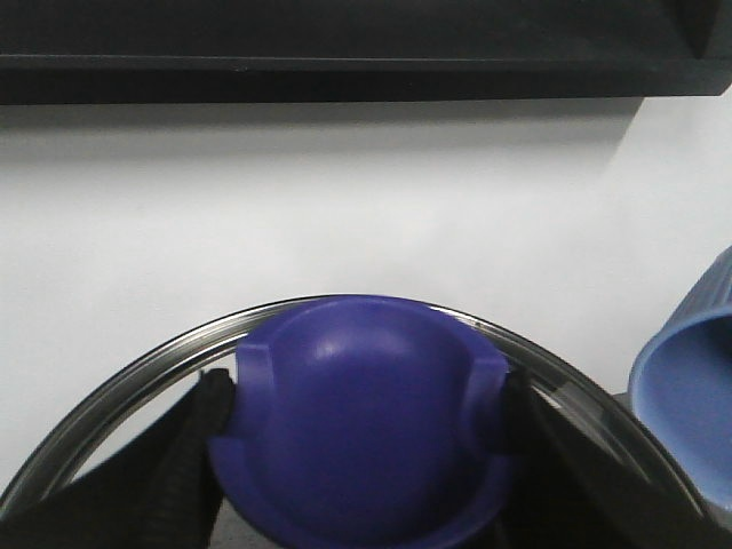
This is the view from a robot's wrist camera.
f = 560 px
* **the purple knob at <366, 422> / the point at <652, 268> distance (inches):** 18
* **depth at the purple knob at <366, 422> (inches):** 5
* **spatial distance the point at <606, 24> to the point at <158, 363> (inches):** 13
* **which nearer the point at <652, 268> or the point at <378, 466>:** point at <378, 466>
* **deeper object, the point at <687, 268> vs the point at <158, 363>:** point at <687, 268>
